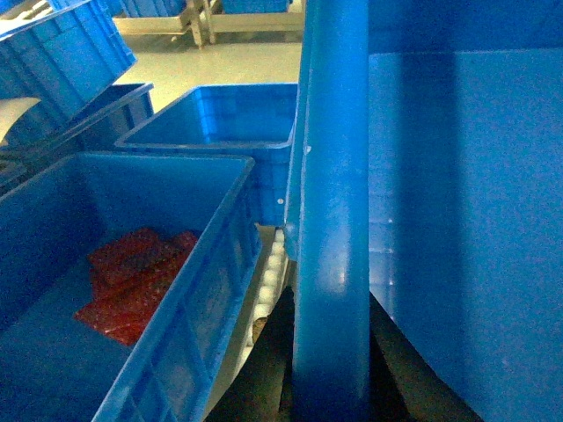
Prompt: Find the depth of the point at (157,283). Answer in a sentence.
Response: Seen from the camera, the point at (157,283) lies at a depth of 0.492 m.

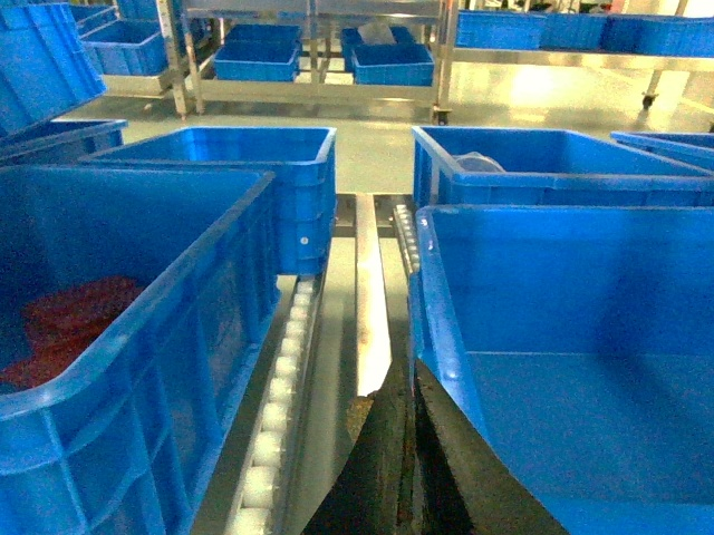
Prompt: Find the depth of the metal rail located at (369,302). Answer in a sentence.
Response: Seen from the camera, the metal rail located at (369,302) lies at a depth of 0.595 m.

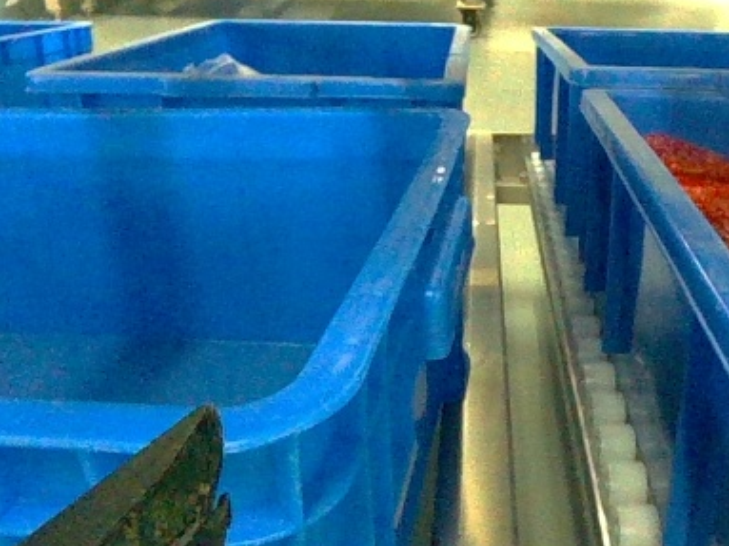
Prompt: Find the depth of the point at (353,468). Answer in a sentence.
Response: Seen from the camera, the point at (353,468) lies at a depth of 0.196 m.

